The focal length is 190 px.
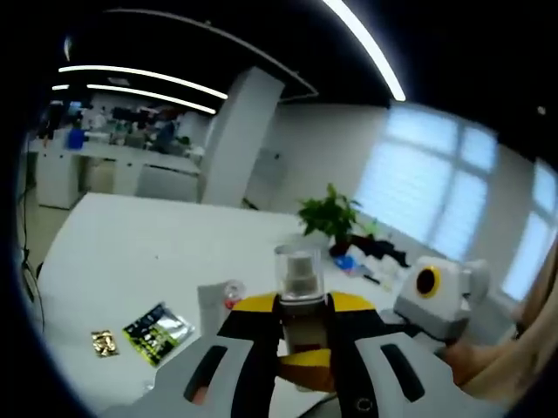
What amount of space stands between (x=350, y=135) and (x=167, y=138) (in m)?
3.487

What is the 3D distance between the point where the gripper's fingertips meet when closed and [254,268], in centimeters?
60.8

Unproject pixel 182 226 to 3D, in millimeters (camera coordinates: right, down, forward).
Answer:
(-533, 57, 744)

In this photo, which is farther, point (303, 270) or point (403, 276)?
point (403, 276)

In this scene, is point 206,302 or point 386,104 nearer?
point 206,302

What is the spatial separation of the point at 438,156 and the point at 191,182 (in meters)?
2.530

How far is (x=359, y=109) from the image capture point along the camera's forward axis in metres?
2.379

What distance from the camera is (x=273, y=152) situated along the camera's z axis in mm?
3450

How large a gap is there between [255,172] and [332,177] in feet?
5.962

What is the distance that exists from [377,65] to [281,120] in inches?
98.12

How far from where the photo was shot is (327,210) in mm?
1034

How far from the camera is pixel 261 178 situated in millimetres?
3612

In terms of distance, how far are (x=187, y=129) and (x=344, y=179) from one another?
5.041m

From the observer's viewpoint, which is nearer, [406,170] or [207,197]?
[406,170]

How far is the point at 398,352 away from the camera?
4.5 centimetres

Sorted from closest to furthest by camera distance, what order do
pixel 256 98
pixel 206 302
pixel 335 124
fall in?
pixel 206 302 < pixel 256 98 < pixel 335 124

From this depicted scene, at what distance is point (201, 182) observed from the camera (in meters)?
2.680

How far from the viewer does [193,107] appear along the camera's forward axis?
4401 mm

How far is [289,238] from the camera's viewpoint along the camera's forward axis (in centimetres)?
112.4

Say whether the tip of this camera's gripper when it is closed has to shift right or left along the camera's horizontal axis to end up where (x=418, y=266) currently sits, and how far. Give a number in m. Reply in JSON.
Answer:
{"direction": "right", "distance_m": 0.115}

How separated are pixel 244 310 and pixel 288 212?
305.6 centimetres

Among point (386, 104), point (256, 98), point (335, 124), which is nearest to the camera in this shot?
point (386, 104)

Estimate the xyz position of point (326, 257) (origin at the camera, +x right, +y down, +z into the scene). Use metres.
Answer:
(0.169, 0.245, 1.036)

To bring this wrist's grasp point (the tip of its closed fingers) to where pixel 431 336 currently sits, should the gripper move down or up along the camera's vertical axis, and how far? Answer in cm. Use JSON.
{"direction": "down", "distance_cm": 5.0}

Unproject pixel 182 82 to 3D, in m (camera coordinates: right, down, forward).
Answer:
(-2.809, -3.248, 3.002)

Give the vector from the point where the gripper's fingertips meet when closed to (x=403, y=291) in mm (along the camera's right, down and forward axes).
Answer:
(105, 23, 22)

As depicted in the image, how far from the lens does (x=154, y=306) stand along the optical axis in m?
0.317
